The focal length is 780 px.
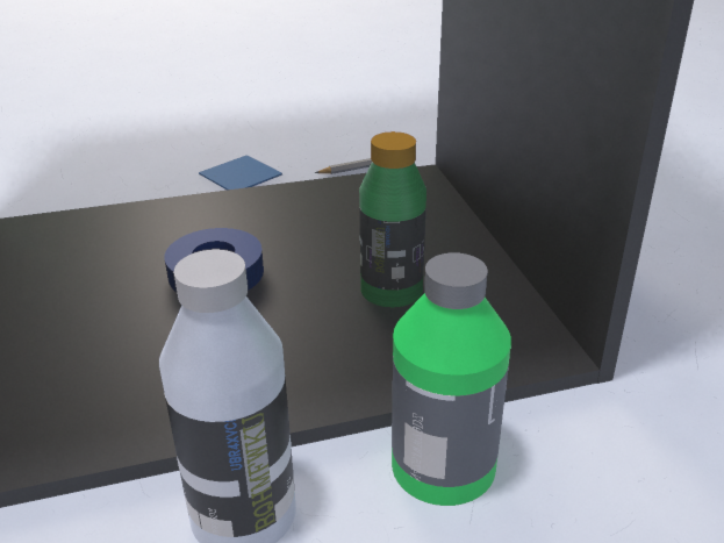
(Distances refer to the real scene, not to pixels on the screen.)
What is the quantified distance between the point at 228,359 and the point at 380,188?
209 mm

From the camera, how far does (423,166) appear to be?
752 millimetres

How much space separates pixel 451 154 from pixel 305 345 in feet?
0.882

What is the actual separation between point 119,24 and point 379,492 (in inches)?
38.63

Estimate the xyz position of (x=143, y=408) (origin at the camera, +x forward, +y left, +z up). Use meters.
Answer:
(0.477, 0.131, -0.082)

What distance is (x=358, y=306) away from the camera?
56.2 centimetres

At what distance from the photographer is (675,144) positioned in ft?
2.686

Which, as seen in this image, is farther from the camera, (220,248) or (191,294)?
(220,248)

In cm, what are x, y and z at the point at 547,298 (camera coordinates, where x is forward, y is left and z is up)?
(55.9, -13.4, -1.9)

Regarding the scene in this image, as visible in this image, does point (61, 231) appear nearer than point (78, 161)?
Yes

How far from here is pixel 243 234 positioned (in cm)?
61.1

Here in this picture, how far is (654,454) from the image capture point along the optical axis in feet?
1.491

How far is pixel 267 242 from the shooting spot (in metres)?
0.637

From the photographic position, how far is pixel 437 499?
0.424m

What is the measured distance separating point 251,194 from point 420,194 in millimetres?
231

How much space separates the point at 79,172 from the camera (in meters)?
0.773

